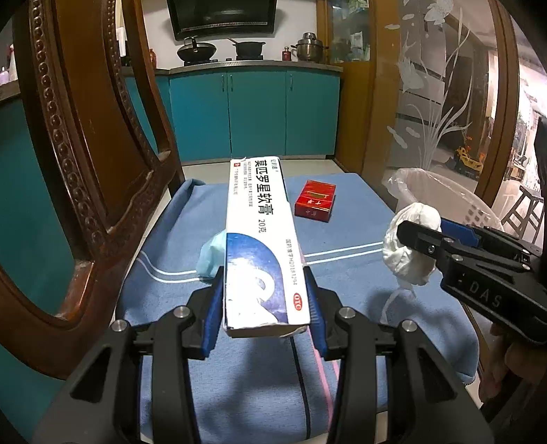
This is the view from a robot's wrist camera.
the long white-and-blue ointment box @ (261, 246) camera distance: 116 mm
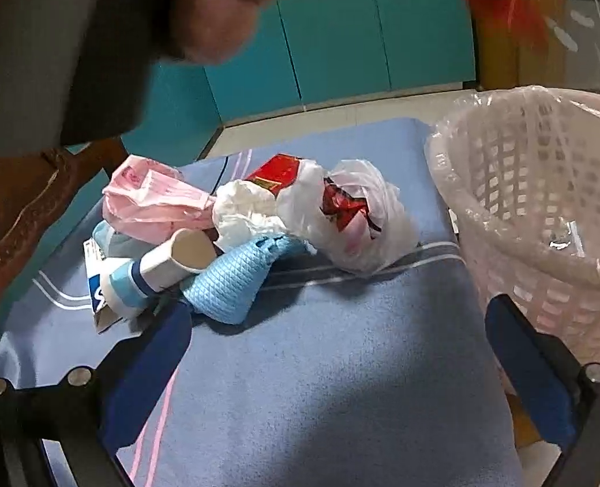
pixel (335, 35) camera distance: 1337 mm
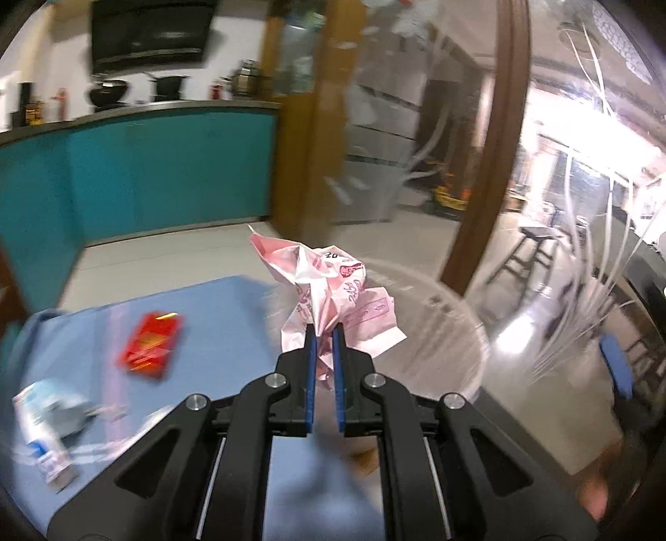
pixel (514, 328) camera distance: 482 mm
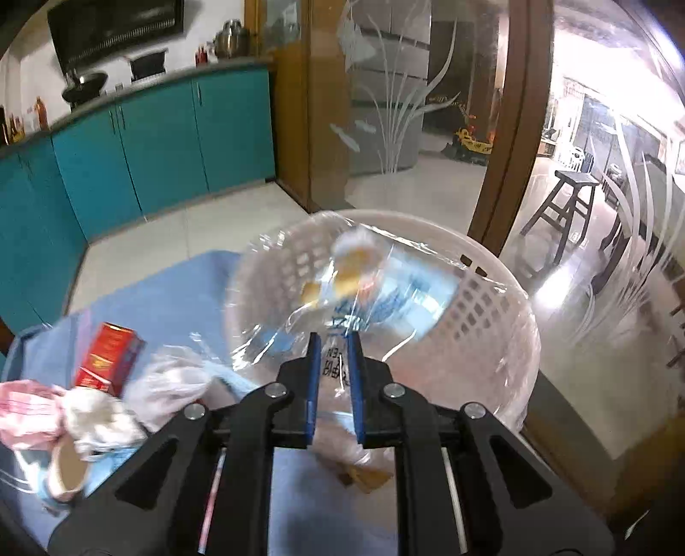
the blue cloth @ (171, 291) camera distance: 276 mm
